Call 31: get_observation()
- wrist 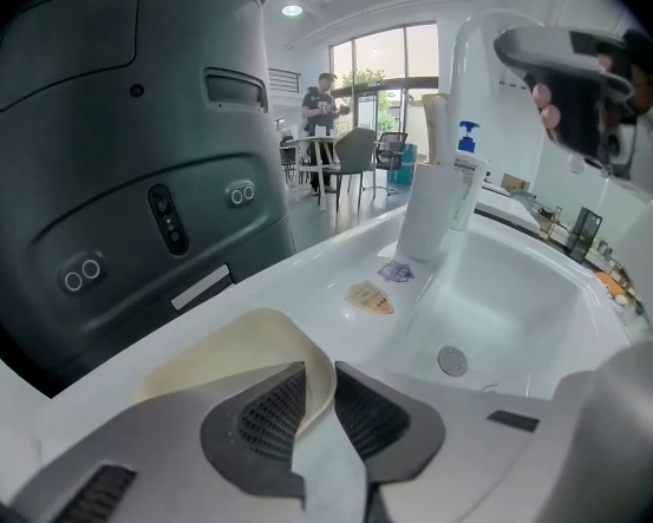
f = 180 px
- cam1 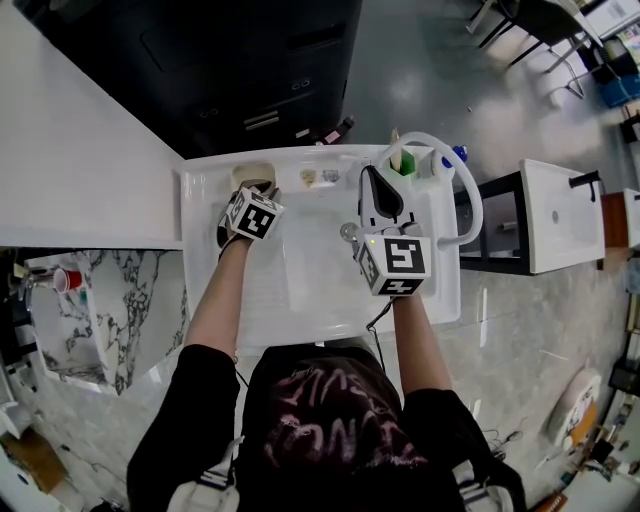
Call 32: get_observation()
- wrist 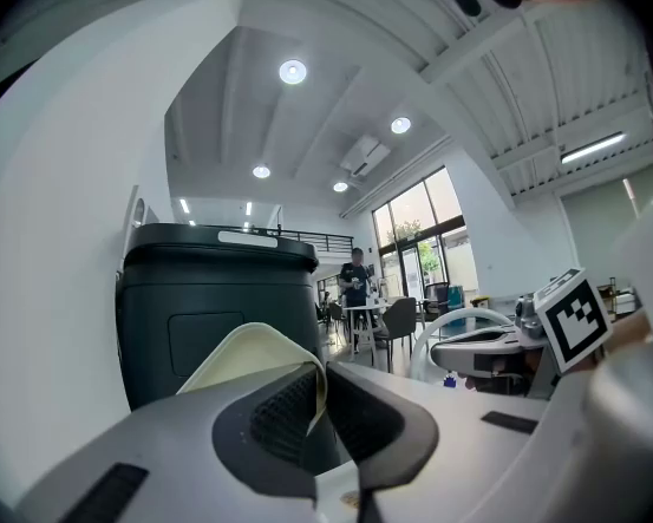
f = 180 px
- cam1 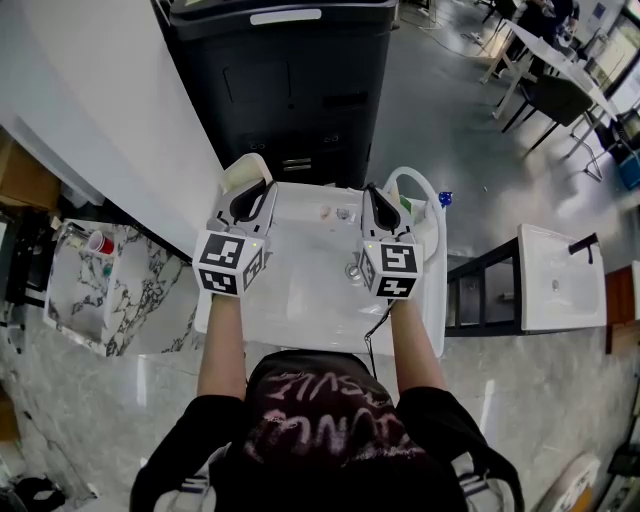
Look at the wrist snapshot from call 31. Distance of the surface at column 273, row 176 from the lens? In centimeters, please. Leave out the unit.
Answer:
30.8
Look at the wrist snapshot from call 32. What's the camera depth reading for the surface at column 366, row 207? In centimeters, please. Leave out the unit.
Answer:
648.4
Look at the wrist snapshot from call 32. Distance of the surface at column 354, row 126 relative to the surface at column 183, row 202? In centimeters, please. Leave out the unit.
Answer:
560.5
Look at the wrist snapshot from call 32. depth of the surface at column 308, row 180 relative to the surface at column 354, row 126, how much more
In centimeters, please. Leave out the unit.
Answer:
176.0
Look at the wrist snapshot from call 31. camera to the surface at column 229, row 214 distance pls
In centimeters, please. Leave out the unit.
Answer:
24.4
